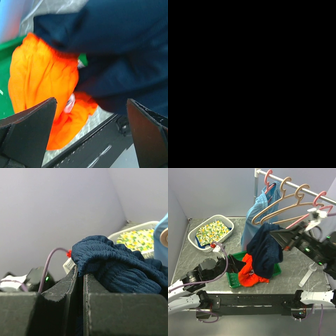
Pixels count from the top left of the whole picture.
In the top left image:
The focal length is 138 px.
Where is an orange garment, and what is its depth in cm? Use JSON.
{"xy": [41, 80], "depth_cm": 26.7}
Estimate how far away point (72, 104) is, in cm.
31.2
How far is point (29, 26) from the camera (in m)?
0.431
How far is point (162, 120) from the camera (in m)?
0.087
